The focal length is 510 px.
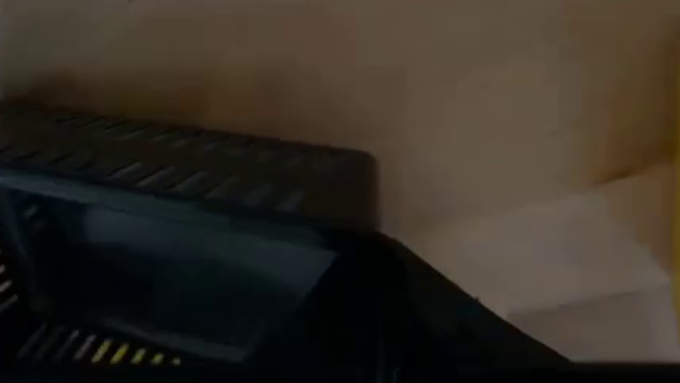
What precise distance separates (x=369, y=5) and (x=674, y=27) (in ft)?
0.230

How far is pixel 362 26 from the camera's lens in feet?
0.411

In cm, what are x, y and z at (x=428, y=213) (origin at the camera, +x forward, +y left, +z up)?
(16.1, -2.8, -0.7)

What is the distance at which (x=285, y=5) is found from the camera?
0.410 feet

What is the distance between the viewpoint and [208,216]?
9.7 cm

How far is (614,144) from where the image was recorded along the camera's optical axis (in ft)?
0.448

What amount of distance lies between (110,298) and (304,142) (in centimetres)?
9.8

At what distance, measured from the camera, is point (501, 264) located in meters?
0.170

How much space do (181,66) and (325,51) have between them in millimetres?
41

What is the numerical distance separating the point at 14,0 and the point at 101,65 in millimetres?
27

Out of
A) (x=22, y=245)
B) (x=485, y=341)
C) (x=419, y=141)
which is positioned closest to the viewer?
(x=485, y=341)

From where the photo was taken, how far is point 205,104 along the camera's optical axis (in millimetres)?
147

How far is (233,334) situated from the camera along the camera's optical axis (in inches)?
7.23

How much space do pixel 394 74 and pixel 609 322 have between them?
12.2 cm

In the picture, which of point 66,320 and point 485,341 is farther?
point 66,320

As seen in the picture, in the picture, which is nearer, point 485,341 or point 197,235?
point 485,341

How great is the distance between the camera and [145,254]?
17.6cm

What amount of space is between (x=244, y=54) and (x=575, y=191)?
101 mm

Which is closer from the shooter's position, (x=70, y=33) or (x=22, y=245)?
(x=70, y=33)

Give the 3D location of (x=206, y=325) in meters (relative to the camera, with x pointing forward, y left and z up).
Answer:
(0.184, 0.048, -0.048)

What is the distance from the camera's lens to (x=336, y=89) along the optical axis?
13.8 centimetres

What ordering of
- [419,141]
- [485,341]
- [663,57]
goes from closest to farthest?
[485,341]
[663,57]
[419,141]

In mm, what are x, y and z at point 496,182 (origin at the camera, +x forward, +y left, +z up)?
(149, -46, 3)
